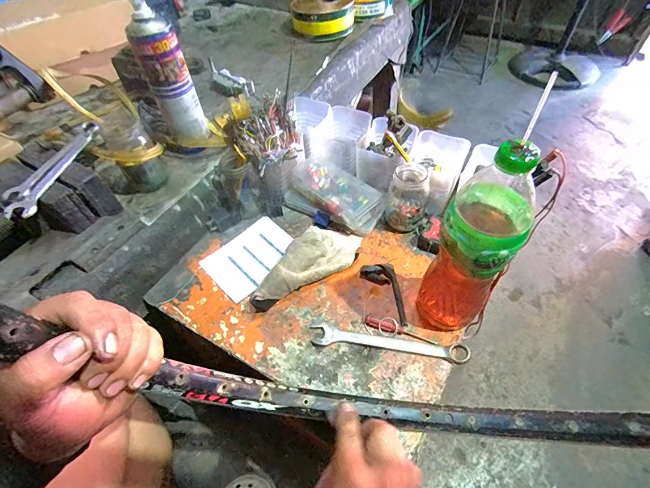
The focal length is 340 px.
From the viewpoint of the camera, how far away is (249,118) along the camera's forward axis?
0.571 metres

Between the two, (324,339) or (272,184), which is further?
(272,184)

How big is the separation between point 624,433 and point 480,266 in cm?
19.3

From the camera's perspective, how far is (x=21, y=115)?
2.323 ft

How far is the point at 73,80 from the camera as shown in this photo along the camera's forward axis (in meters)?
0.713

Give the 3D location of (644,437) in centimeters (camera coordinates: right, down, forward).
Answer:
(28.1, 17.0, 30.1)

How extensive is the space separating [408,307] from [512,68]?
74.08 inches

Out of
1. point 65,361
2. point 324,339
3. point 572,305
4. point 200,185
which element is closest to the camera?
point 65,361

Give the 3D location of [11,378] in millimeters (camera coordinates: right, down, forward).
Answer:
(-176, 76, 192)

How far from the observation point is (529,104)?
5.234 ft

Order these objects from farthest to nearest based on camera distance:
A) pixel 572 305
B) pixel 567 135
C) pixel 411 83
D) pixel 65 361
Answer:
pixel 411 83, pixel 567 135, pixel 572 305, pixel 65 361

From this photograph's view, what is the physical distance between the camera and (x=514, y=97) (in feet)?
5.456

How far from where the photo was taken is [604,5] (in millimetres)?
1695

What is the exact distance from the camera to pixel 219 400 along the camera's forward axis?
33.5cm

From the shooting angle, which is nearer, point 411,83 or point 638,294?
point 638,294

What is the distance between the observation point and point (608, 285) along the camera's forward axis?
1027 millimetres

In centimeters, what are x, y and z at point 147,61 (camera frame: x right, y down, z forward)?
(-25.3, -25.8, 48.6)

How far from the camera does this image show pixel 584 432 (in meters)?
0.327

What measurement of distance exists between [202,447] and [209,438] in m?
0.023

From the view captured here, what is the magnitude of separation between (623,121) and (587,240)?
802 mm

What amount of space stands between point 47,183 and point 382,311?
0.475 m

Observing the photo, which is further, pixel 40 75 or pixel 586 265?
pixel 586 265

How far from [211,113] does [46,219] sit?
383mm
